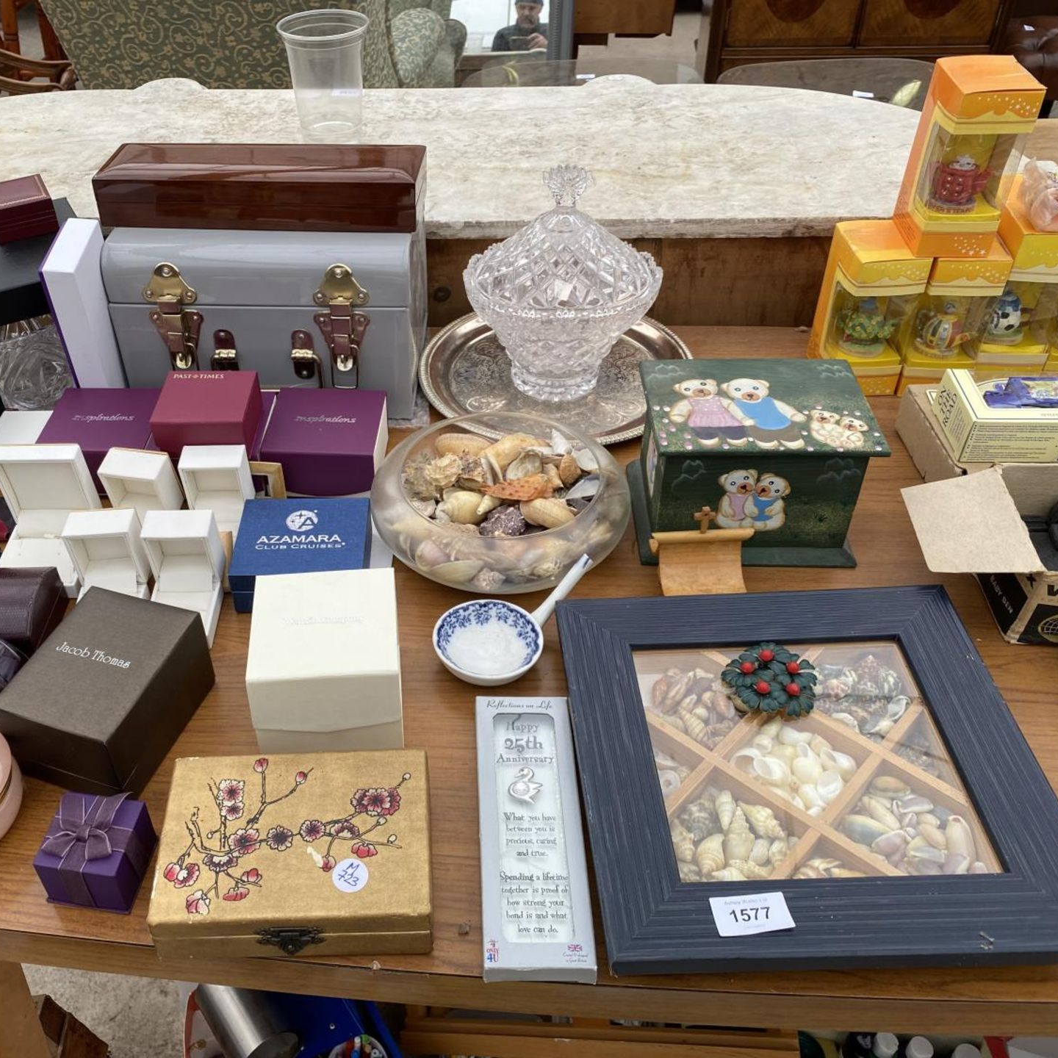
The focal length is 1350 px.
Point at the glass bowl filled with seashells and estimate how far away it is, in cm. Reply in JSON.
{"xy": [500, 502], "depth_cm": 115.0}
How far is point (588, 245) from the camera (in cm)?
126.3
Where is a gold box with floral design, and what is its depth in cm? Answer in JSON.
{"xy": [296, 857], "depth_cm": 93.4}
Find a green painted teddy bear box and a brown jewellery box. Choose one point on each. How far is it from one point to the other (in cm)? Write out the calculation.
Green painted teddy bear box: pixel (755, 456), depth ≈ 108.9 cm
Brown jewellery box: pixel (263, 186), depth ≈ 126.6 cm
Offset in the image plane ≈ 48.9 cm
Depth offset = 126.6 − 108.9 = 17.7 cm
Distance = √(offset in the image plane² + depth offset²) = √(48.9² + 17.7²) = 52.0 cm
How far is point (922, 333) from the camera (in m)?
1.286
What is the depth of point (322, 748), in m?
1.021
